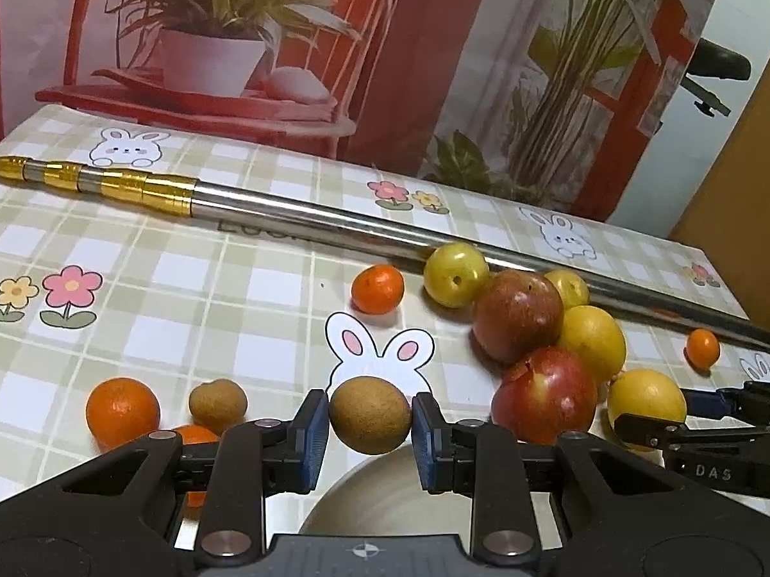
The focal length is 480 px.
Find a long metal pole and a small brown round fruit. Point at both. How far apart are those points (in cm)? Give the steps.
Long metal pole: pixel (168, 194), depth: about 33.7 cm
Small brown round fruit: pixel (370, 417), depth: about 14.6 cm
Offset in the image plane: about 18.7 cm
Depth offset = 33.7 - 14.6 = 19.1 cm
Distance = sqrt(offset in the image plane^2 + depth offset^2) = sqrt(18.7^2 + 19.1^2) = 26.7 cm
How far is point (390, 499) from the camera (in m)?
0.223
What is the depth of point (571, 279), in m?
0.357
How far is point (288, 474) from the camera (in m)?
0.100
